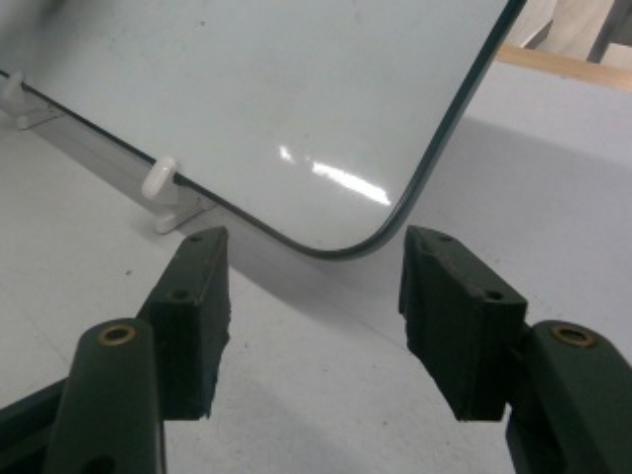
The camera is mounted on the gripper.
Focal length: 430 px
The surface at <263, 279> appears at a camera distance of 20.1 cm.
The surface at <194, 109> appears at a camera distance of 21.0 cm.
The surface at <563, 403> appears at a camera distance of 5.9 cm.
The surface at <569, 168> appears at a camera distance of 27.0 cm.
